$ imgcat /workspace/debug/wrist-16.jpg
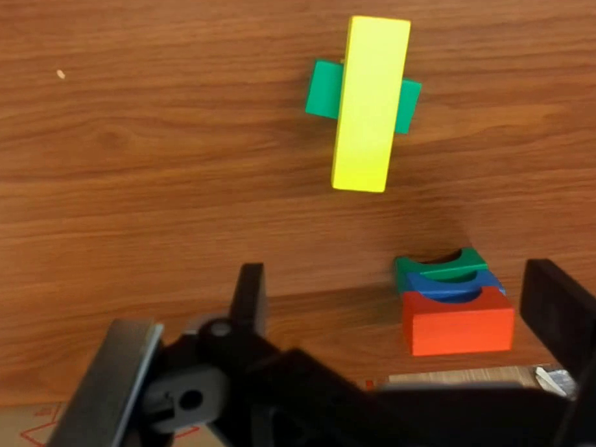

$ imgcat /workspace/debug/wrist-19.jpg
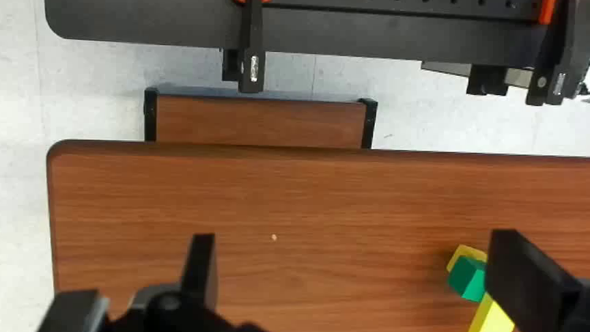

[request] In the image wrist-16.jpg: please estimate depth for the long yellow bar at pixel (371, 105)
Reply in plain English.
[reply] Roughly 0.257 m from the viewpoint.
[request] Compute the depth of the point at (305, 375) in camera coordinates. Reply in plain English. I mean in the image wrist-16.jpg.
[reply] Somewhere near 0.091 m.
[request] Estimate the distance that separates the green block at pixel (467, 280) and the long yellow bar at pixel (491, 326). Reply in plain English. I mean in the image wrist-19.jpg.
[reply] I get 0.043 m.
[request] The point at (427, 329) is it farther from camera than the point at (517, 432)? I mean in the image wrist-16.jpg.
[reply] Yes
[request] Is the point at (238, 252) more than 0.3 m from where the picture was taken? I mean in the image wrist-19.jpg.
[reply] Yes
